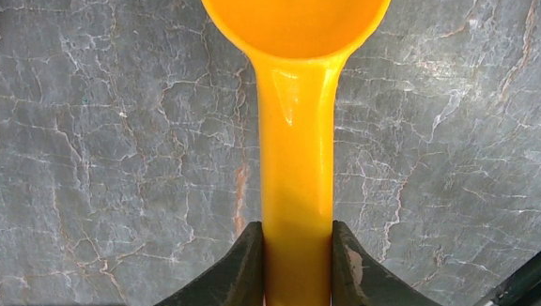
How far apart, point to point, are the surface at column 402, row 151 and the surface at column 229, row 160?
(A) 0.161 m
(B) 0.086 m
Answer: (B) 0.086 m
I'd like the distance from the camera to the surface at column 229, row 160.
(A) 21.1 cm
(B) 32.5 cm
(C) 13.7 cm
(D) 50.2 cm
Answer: (A) 21.1 cm
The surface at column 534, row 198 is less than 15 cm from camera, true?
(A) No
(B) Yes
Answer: (A) No
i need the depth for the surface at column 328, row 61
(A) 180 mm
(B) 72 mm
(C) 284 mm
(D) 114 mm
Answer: (D) 114 mm
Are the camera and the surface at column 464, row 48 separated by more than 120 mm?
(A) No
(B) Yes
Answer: (B) Yes
